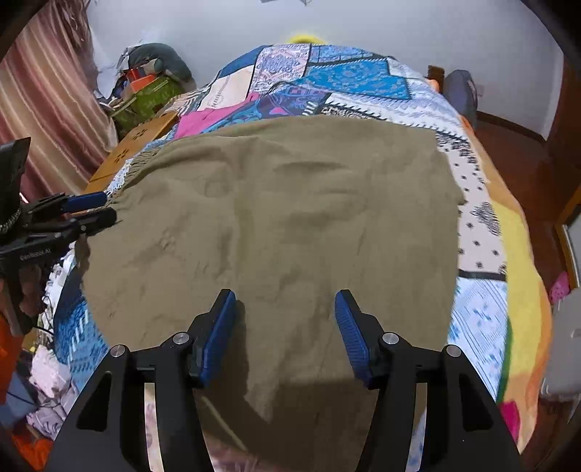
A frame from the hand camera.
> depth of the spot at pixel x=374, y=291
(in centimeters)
13.3 centimeters
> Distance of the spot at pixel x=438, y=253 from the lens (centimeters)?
14.2 centimeters
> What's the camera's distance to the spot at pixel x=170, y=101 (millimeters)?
951 millimeters
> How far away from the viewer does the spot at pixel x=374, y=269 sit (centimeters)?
14.1 centimeters
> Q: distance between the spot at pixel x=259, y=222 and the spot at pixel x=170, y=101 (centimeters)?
125.8 centimeters
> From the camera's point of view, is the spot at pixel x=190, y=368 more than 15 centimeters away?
no
